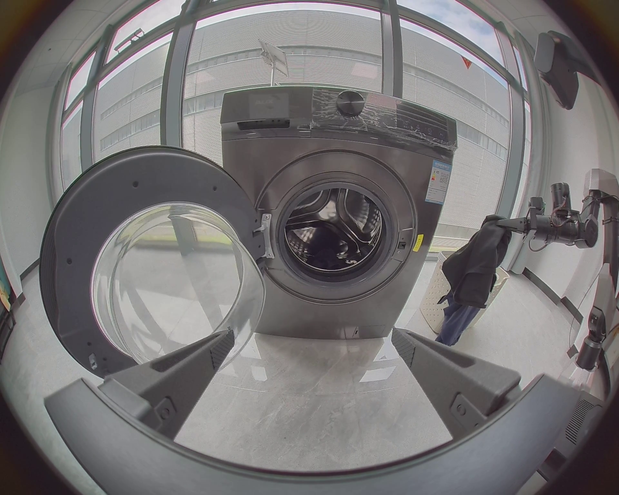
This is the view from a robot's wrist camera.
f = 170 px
Query: How far from the camera would you say point (347, 225) is?
Result: I'd say 735 millimetres.
Query: What's the range from the camera to point (338, 163)?
Result: The camera is 358 millimetres from point (338, 163).
Query: Estimate the camera's range to point (445, 135).
Result: That's 291 millimetres.
Query: Quick check: how far is point (255, 285) from point (338, 163)?
Result: Estimated: 319 millimetres.
Query: For this image, determine the depth of point (380, 192).
Result: 387 millimetres.
Query: In three-dimensional space, how far apart are point (445, 135) and point (380, 192)?
Result: The distance is about 230 millimetres.
Query: what is distance of point (456, 181) to the camera
Result: Point (456, 181) sits about 1076 millimetres away.
Query: Check: point (255, 285) nearer than 210 millimetres to camera?
Result: nope
